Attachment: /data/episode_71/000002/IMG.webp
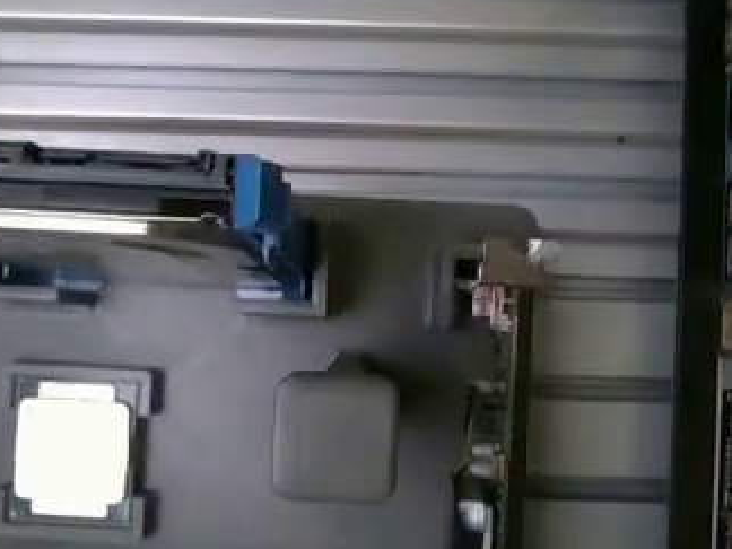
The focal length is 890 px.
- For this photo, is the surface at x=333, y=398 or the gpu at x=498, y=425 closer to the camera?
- The surface at x=333, y=398
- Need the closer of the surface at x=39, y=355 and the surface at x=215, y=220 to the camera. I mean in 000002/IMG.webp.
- The surface at x=215, y=220
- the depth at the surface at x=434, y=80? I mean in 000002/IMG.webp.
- Approx. 14.2 inches
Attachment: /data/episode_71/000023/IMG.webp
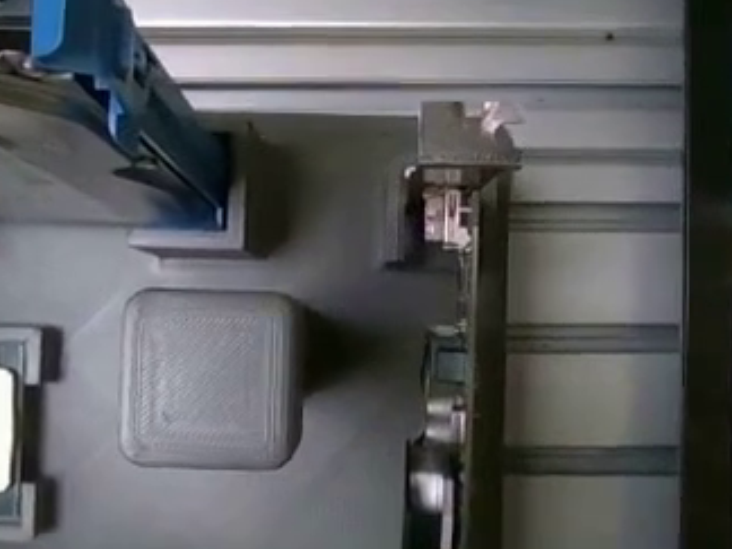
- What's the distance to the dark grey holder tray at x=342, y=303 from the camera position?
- Approx. 11.2 inches
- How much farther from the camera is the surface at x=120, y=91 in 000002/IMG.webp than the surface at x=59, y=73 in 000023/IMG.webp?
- 8.6 inches
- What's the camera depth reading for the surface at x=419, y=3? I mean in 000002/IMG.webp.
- Approx. 14.3 inches
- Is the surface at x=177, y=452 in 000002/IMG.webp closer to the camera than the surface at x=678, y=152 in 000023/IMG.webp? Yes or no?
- No
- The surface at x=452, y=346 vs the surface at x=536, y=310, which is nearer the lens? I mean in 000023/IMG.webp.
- The surface at x=452, y=346
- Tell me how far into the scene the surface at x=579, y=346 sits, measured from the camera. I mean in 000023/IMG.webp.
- Approx. 11.4 inches
